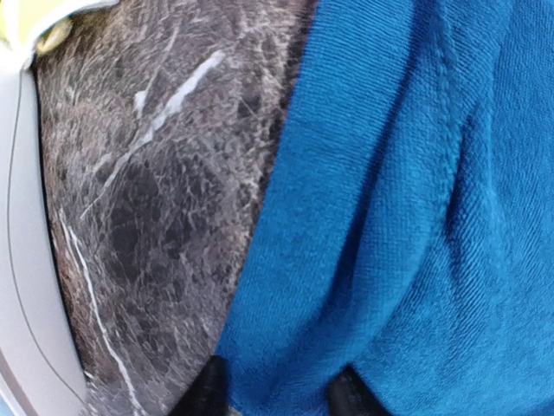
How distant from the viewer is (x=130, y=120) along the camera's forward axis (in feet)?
0.377

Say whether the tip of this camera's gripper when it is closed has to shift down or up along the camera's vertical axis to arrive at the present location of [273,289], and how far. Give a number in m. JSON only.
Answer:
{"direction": "up", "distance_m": 0.026}

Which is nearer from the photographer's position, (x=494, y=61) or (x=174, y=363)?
(x=494, y=61)

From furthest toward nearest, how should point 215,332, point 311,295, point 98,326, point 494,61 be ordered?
1. point 98,326
2. point 215,332
3. point 311,295
4. point 494,61

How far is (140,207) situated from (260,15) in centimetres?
9.2

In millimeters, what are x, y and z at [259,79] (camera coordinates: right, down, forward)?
(-3, -43, 93)

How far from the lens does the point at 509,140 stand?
0.068m

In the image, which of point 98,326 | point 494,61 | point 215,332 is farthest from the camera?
point 98,326

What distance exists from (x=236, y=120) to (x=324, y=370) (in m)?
0.093

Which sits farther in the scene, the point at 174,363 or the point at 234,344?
the point at 174,363

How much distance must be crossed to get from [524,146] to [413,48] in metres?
0.046

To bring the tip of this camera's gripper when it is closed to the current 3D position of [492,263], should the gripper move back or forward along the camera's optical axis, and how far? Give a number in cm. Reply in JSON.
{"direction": "back", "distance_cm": 1.7}

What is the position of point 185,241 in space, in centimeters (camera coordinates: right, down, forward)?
(-3.5, 1.3, 11.9)

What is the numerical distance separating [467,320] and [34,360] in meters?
0.231

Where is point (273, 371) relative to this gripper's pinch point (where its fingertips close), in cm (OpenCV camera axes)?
(-0.1, 1.1, 1.4)

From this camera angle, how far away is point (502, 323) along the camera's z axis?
79mm

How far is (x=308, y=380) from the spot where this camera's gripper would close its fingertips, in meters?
0.016

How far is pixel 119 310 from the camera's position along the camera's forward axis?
0.490 feet

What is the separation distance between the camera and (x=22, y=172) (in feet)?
0.407

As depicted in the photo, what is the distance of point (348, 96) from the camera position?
7.6cm

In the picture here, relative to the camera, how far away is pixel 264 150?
0.325ft

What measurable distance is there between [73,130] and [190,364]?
0.139m

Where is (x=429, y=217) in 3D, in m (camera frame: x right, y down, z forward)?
(0.047, 0.003, 0.078)

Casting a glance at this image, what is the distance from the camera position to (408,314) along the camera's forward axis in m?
0.090

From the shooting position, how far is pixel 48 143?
14.0 cm

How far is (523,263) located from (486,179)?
0.119ft

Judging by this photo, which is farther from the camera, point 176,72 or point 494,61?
point 176,72
